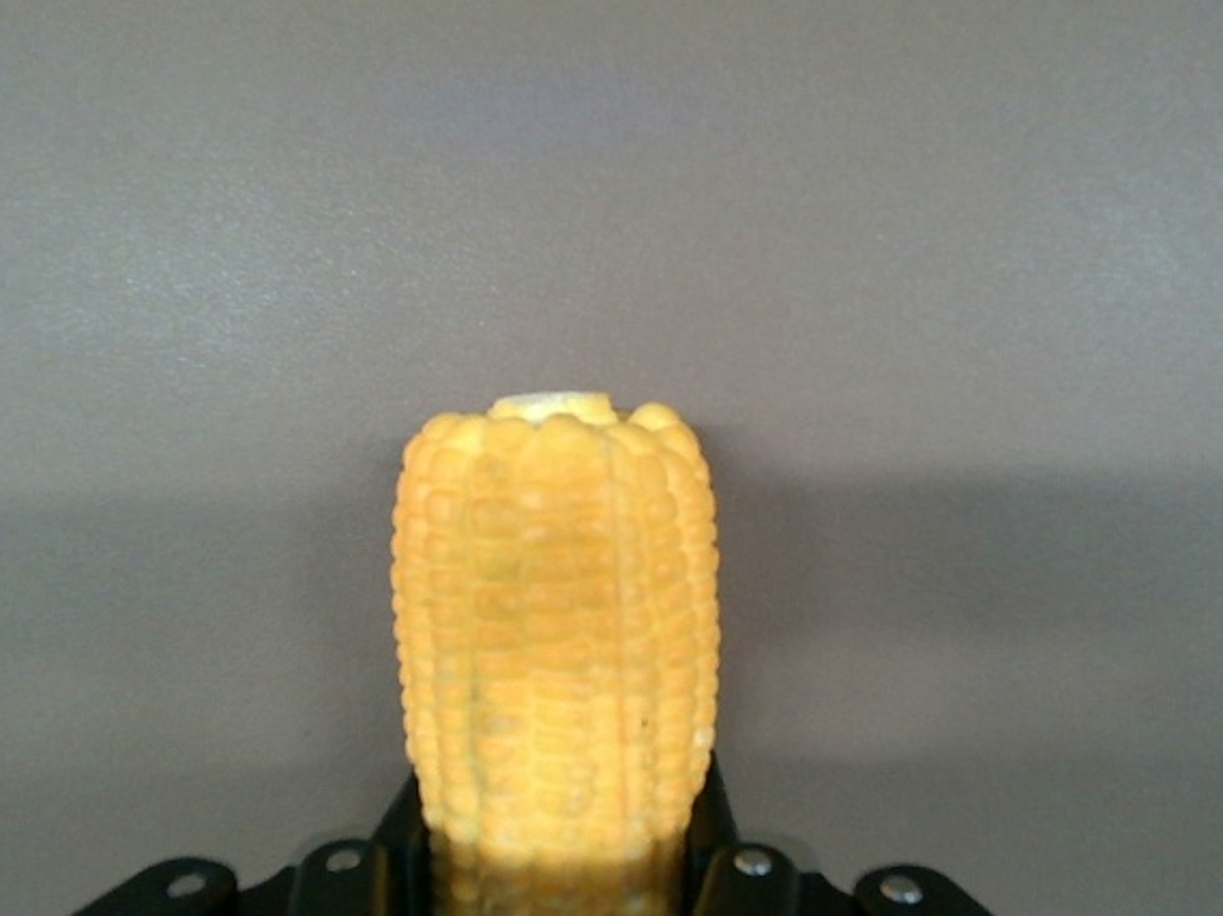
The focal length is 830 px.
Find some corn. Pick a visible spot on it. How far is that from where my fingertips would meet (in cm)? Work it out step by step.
Where the fingertips would meet: pixel (575, 794), depth ≈ 16.4 cm
Corn: pixel (554, 552), depth ≈ 11.4 cm
Forward = object depth − fingertip depth = 11.4 − 16.4 = -5.0 cm
Right of the fingertips ≈ 0.1 cm
Down from the fingertips ≈ -5.2 cm
Straight-line distance = √(forward² + right² + down²) = √((-5.0)² + 0.1² + (-5.2)²) = 7.2 cm
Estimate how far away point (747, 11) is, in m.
0.144
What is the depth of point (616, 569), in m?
0.116
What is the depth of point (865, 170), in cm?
14.7
